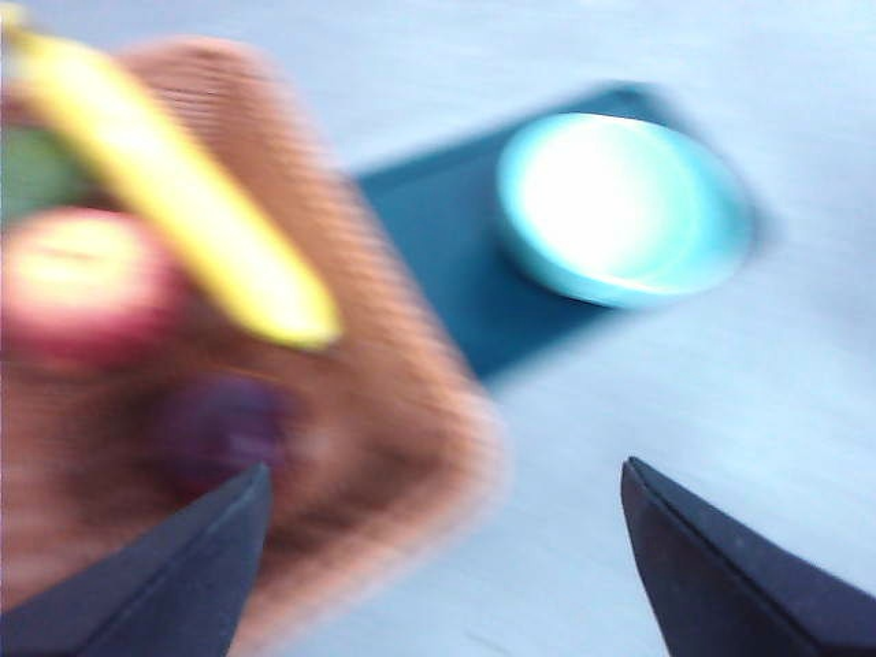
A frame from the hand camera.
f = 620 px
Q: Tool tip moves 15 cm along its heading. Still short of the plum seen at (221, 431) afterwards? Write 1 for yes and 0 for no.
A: 0
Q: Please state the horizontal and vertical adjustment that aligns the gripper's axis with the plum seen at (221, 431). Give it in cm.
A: left by 8.8 cm; down by 4.9 cm
